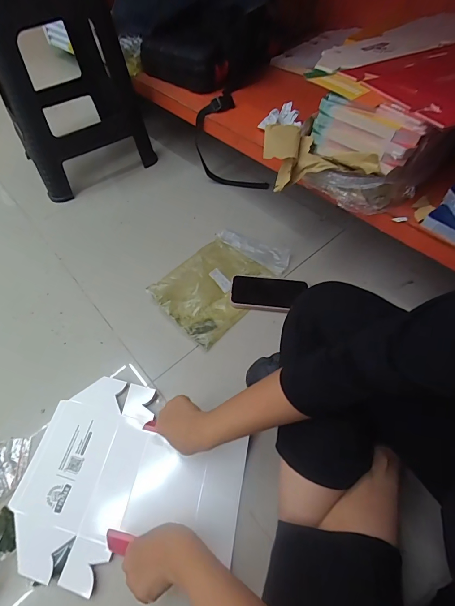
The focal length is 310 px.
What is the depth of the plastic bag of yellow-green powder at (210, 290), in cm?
70.2
